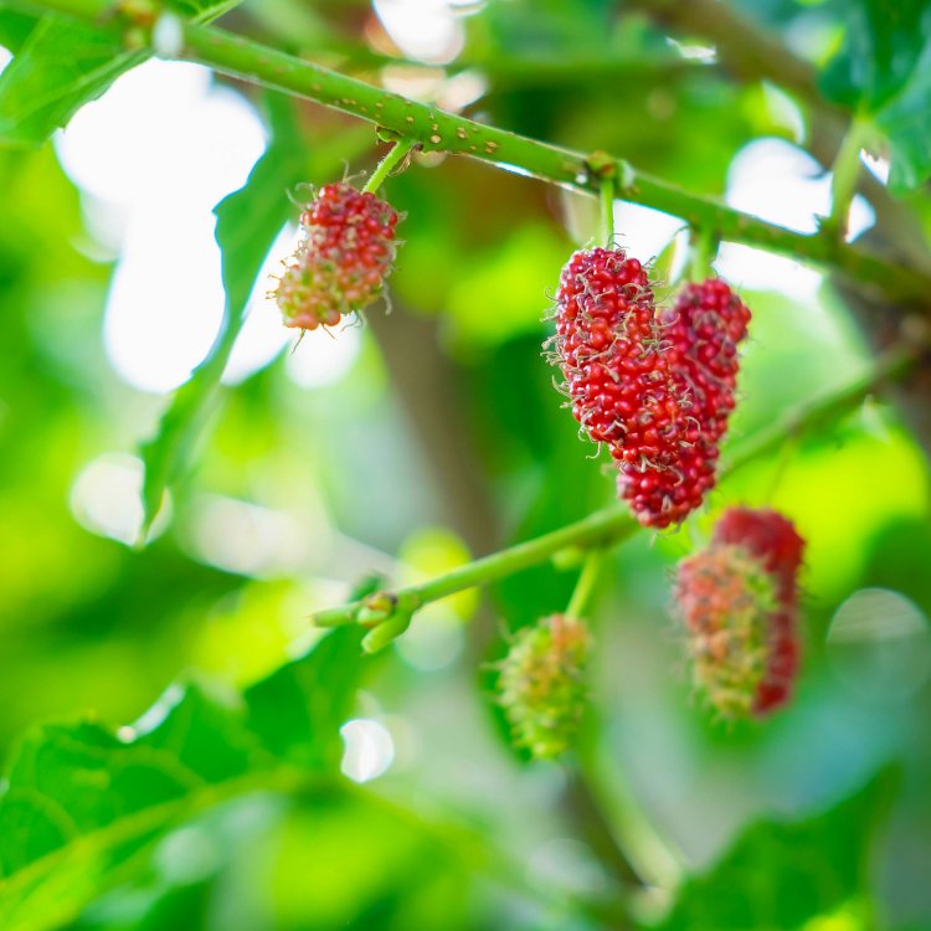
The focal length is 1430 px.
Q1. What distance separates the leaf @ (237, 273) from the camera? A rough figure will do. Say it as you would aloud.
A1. nineteen centimetres

